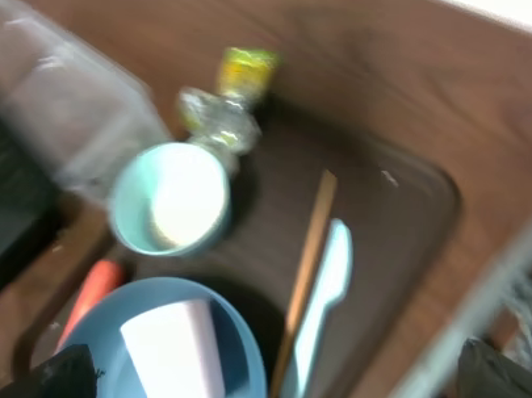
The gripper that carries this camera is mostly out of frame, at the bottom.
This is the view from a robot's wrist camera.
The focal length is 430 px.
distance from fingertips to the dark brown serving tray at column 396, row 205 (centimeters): 34.6
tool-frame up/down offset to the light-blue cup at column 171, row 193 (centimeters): down by 9.4
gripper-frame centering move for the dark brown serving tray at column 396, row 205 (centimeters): right by 11.1 and down by 8.7
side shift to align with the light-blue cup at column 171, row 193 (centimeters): left by 12.1
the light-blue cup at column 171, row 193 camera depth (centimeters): 46.7
